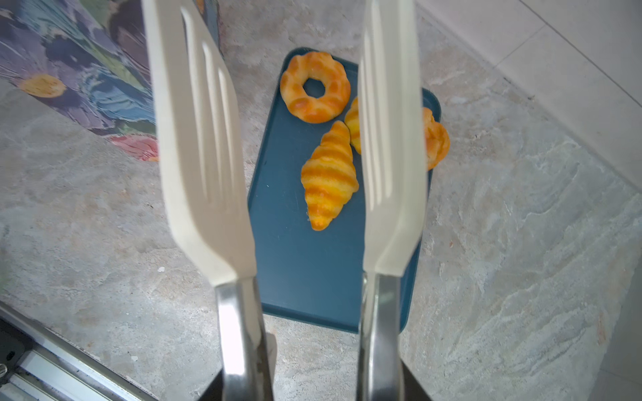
Q1. Point (73,72) — depth (millimeters)?
A1. Depth: 172 mm.

Q2. Between point (545,153) and point (271,68), which is further from where the shot was taken?
A2. Point (545,153).

Q3. Under 200 mm from the camera, point (225,36)?
A3. no

